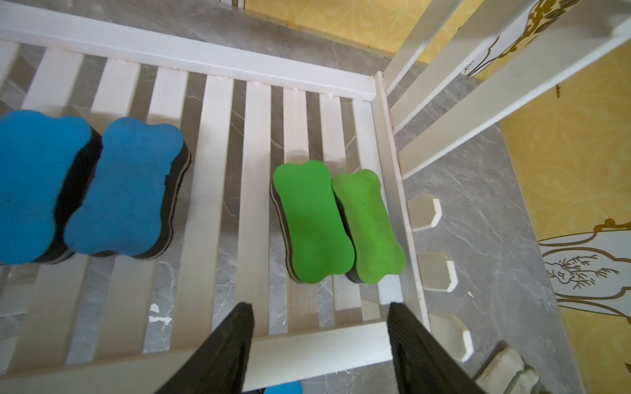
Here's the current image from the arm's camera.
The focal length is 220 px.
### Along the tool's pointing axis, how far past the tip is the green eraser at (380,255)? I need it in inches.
Around 1.8 inches

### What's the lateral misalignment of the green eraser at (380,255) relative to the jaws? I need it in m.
0.041 metres to the right

